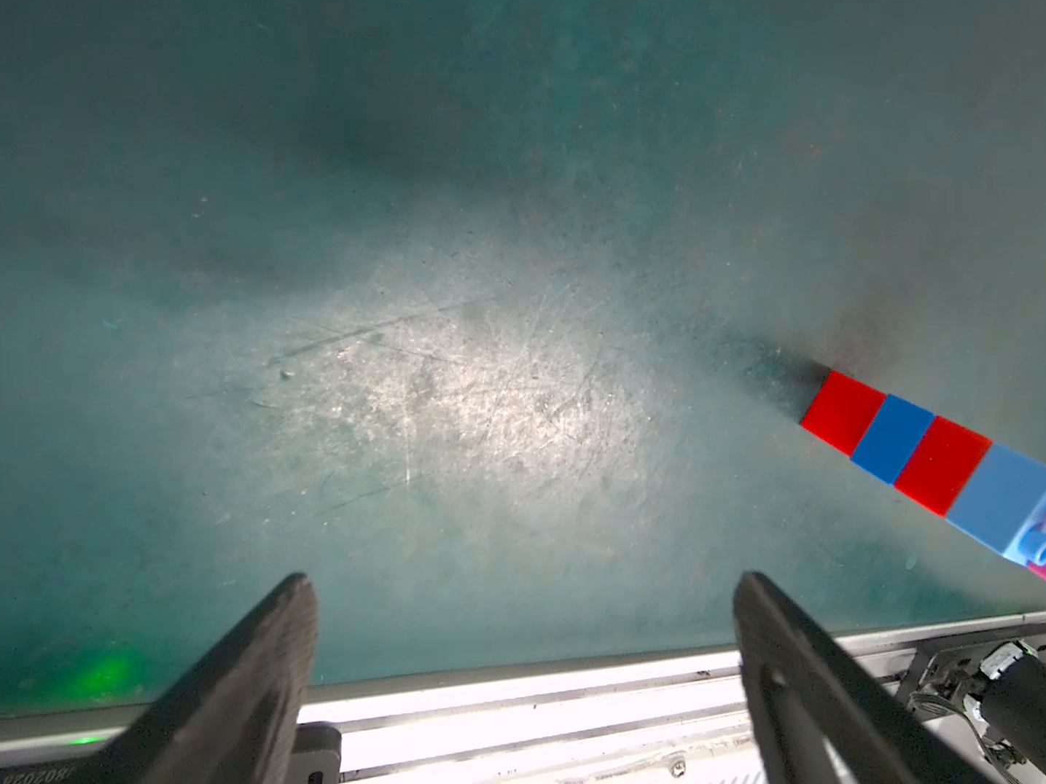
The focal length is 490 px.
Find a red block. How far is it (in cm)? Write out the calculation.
Pixel: (950, 451)
Edge pixels: (917, 502), (965, 428)
Size in pixels = √((965 − 917)² + (502 − 428)²) = 88 px
Actual size ≈ 3.1 cm
Distance = focal length × actual size / size in pixels = 490 × 3.1 / 88 = 17.3 cm
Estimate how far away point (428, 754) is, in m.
0.233
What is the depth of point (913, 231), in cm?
23.2
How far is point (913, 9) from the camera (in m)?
0.196
